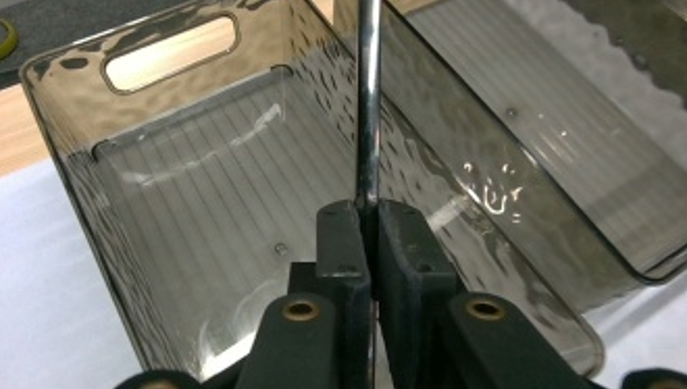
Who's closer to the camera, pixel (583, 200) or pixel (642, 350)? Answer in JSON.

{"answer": "pixel (642, 350)"}

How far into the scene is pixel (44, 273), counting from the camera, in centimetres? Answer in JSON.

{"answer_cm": 24.9}

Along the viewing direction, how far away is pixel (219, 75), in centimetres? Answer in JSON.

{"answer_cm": 31.0}

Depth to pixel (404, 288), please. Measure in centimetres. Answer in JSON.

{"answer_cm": 7.9}

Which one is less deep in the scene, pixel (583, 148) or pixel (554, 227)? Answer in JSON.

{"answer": "pixel (554, 227)"}

